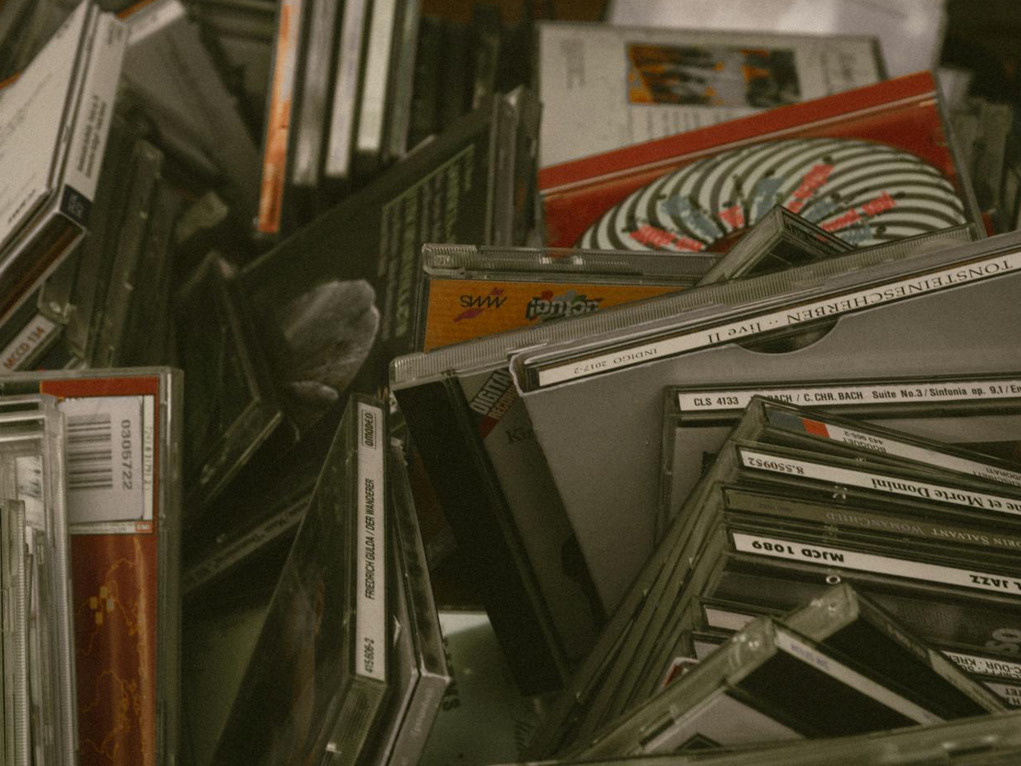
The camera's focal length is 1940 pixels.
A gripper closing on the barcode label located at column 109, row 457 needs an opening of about 2.5 cm.
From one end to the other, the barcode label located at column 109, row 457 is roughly 3.5 cm.
